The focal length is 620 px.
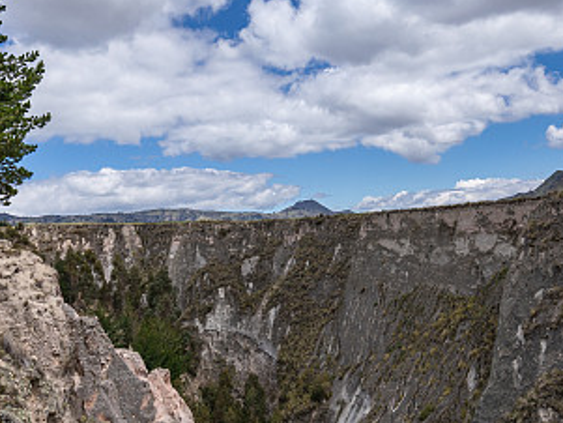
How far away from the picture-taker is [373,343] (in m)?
55.3

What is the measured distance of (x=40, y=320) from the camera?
15162mm

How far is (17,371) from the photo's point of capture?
11474 mm

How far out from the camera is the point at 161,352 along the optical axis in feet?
176

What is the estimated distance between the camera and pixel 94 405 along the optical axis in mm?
14846

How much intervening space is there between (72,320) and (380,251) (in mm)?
45984

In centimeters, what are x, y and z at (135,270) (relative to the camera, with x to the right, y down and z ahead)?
(-1665, 677, 7082)

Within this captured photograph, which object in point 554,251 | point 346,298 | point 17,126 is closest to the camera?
point 17,126

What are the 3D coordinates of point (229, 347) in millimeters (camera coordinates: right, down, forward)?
(-5610, 14591, 66527)

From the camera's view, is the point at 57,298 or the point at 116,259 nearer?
the point at 57,298

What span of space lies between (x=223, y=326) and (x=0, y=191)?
1837 inches

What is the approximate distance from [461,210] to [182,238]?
3346 cm

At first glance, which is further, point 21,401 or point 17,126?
point 17,126

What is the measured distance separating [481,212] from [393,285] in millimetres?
10526

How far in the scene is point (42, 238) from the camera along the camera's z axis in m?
65.1

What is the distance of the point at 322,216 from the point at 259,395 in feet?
65.6

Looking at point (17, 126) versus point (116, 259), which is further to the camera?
point (116, 259)

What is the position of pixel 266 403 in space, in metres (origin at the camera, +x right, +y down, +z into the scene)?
(-1.47, 19.04, 61.46)

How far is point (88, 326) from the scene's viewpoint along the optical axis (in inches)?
654

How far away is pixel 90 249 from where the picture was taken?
69.0 m

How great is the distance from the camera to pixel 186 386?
62569 millimetres

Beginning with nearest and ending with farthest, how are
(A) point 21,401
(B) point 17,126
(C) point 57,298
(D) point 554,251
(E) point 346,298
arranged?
(A) point 21,401, (C) point 57,298, (B) point 17,126, (D) point 554,251, (E) point 346,298

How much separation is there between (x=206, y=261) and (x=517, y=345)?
37948 millimetres
